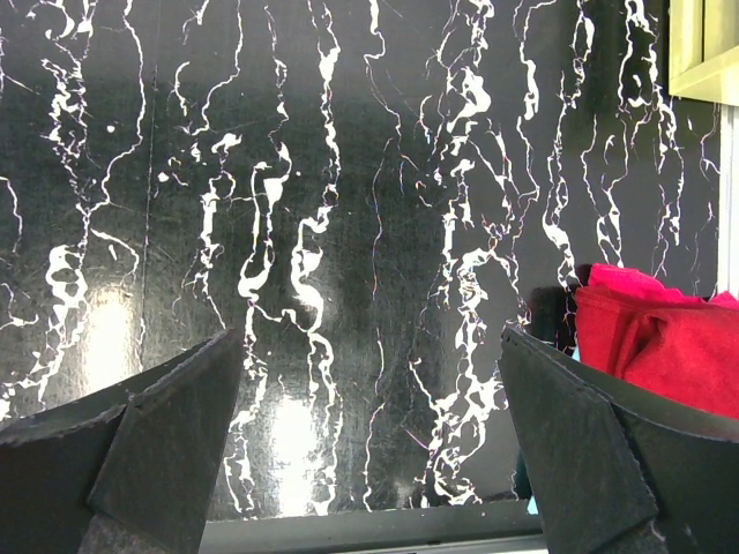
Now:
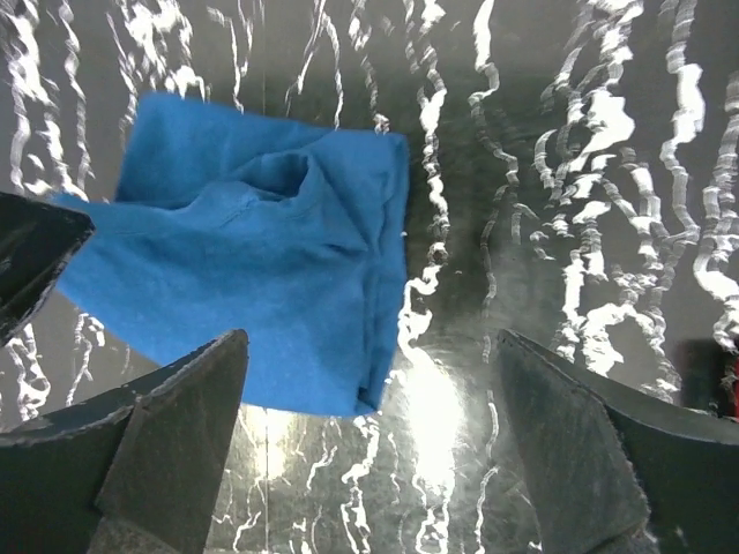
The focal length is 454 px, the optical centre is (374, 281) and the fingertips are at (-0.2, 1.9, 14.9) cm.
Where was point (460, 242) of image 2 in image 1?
[350, 186]
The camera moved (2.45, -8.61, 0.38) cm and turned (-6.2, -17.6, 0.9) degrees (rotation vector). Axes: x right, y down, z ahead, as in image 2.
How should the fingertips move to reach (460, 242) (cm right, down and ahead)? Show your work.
In image 1: (350, 186)
Lens distortion: small
With the camera's turn undone = (350, 186) rotated by (6.2, 17.6, -0.9) degrees = (492, 128)
Parallax in y = 128 − 242 = -114 px
Pixels from centre = 128 − 281 = -153 px
Depth = (focal length × move down − pixels from centre × move ahead) ÷ parallax = (454 × (-8.61) − (-153) × 0.38) ÷ (-114) = (-3908.94 − (-58.14)) ÷ (-114) = -3850.8 ÷ (-114) = 33.8 cm
Right of the camera = (x − centre x) × depth ÷ focal length = (460 − 374) × 33.8 ÷ 454 = 6.4 cm
Down from the camera = (y − centre y) × depth ÷ focal length = (242 − 281) × 33.8 ÷ 454 = -2.9 cm
From the fingertips = (right, down, depth) − fingertips = (6.4, -2.9, 33.8) − (-0.2, 1.9, 14.9) = (6.6, -4.8, 18.9) cm
Between the fingers? no
